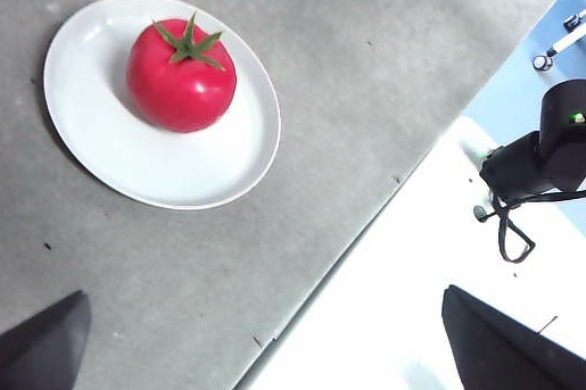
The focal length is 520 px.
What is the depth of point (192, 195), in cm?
39.6
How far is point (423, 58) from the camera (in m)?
0.60
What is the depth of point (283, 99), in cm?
48.2
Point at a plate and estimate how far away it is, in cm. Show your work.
Pixel: (205, 168)
Endpoints: (58, 32), (266, 171)
Size in the image = √((266 - 58)² + (171 - 32)²) = 250 px
Real size ≈ 18.9 cm
Distance from the camera = focal length × real size / size in the image = 520 × 18.9 / 250 = 39.3 cm
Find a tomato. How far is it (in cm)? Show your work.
Pixel: (182, 74)
Endpoints: (158, 22), (203, 128)
Size in the image = √((203 - 158)² + (128 - 22)²) = 115 px
Real size ≈ 8.0 cm
Distance from the camera = focal length × real size / size in the image = 520 × 8.0 / 115 = 36.2 cm
